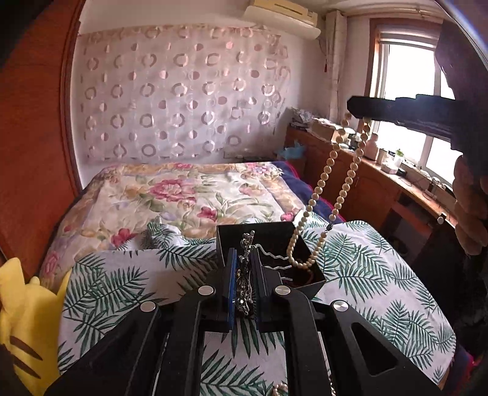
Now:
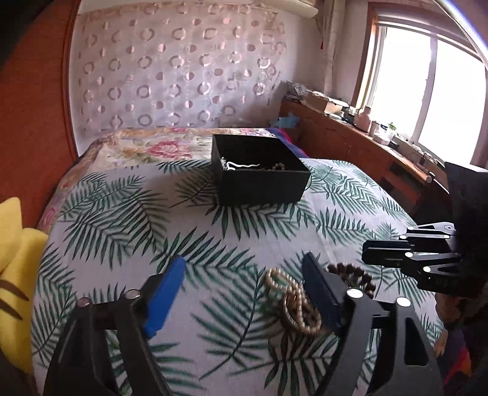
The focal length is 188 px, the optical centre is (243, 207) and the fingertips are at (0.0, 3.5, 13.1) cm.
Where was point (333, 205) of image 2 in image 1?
[345, 295]
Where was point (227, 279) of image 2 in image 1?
[238, 395]
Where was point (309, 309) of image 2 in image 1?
out of view
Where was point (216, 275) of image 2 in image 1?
[228, 392]
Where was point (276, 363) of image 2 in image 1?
out of view
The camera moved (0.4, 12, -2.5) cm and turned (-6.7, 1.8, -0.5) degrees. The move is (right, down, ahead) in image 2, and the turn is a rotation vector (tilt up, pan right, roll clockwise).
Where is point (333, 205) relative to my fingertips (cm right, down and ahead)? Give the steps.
Same point in image 1: (345, 295)
Lens distortion: too large to triangulate
Estimated depth ≈ 29.8 cm
Right of the camera ≈ 15.5 cm
Down from the camera ≈ -0.3 cm
Offset = (right, down, depth) - fingertips = (15.5, -0.3, 29.8) - (0.0, 3.5, 13.1) = (15.5, -3.8, 16.7) cm
Between the fingers? no
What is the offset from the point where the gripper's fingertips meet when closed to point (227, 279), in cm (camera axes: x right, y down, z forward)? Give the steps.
Same point in image 1: (238, 395)
Lens distortion: too large to triangulate
Estimated depth ≈ 17.5 cm
Right of the camera ≈ -1.6 cm
Down from the camera ≈ 7.1 cm
Offset = (right, down, depth) - fingertips = (-1.6, 7.1, 17.5) - (0.0, 3.5, 13.1) = (-1.6, 3.6, 4.4) cm
Between the fingers? no
